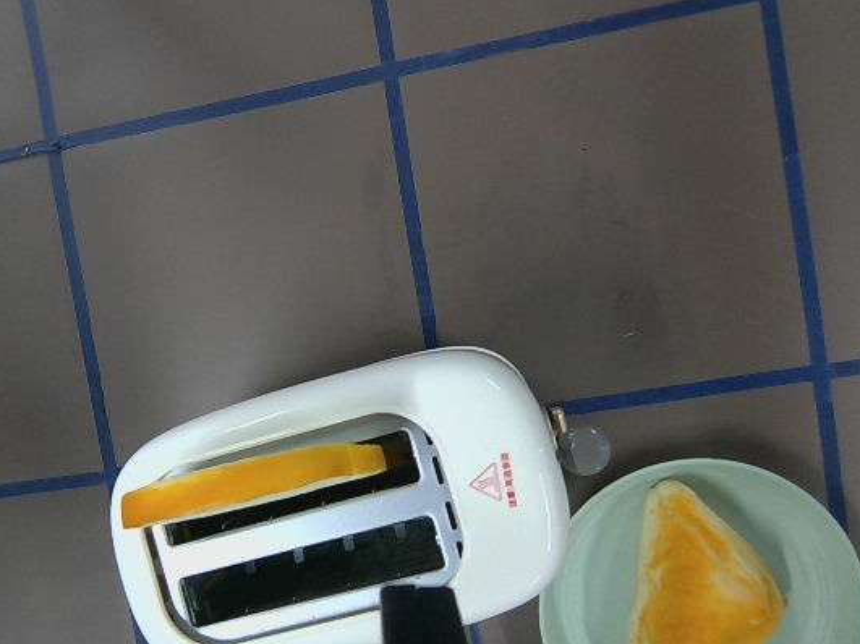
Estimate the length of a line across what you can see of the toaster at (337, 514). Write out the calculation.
Real span ≈ 22.0 cm
Opposite edges: (120, 571), (556, 458)
Span in the image = √((556 - 120)² + (571 - 458)²) = 450 px
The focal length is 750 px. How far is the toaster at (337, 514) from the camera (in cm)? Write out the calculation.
Depth = focal length × real span / span in the image = 750 × 22.0 / 450 = 36.7 cm
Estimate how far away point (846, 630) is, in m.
0.466
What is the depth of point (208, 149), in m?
0.518
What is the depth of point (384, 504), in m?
0.356
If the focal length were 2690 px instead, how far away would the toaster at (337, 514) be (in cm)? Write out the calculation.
Depth = focal length × real span / span in the image = 2690 × 22.0 / 450 = 131.5 cm
